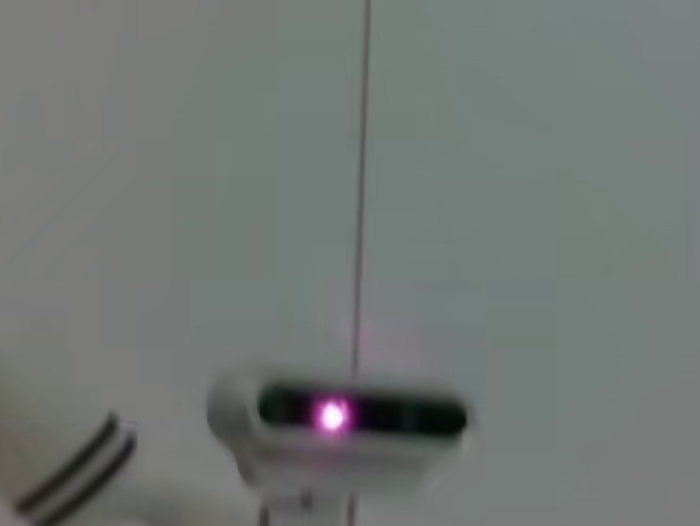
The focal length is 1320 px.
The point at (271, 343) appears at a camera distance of 88 cm.
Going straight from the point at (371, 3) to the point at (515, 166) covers 15 cm.
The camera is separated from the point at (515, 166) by 91 cm.
